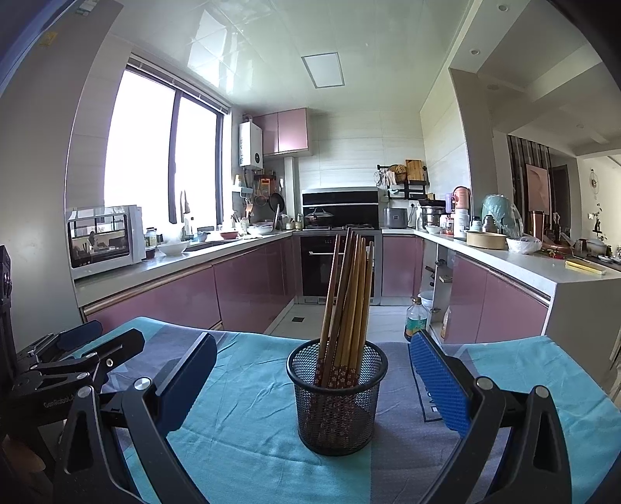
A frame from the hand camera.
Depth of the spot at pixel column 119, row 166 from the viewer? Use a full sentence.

In camera coordinates, the spot at pixel column 119, row 166 has a depth of 1.08 m.

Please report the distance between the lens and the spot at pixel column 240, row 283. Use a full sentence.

The camera sees the spot at pixel column 240, row 283 at a depth of 1.40 m.

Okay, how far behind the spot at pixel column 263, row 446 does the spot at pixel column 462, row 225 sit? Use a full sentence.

Seen from the camera, the spot at pixel column 462, row 225 lies further off than the spot at pixel column 263, row 446 by about 1.25 m.

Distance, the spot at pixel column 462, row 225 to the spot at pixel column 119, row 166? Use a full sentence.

Taking depth into account, the spot at pixel column 462, row 225 and the spot at pixel column 119, row 166 are 2.39 m apart.

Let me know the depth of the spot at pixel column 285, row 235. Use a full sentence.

The camera sees the spot at pixel column 285, row 235 at a depth of 2.23 m.

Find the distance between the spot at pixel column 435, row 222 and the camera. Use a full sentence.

The distance between the camera and the spot at pixel column 435, row 222 comes out to 1.81 m.

